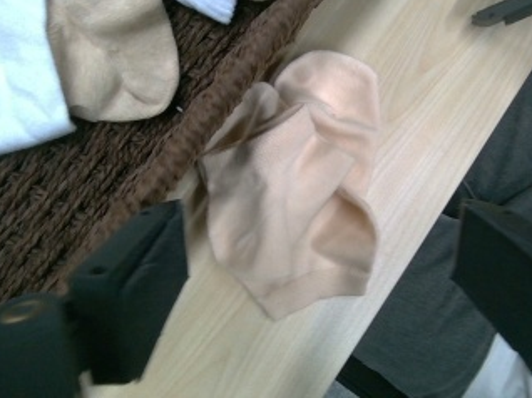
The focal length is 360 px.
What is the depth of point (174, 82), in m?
0.19
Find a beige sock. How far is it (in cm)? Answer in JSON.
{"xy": [286, 159], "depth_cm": 18.9}
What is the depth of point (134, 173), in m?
0.20
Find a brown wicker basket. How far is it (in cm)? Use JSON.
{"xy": [29, 206], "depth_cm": 18.5}
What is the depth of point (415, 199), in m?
0.25
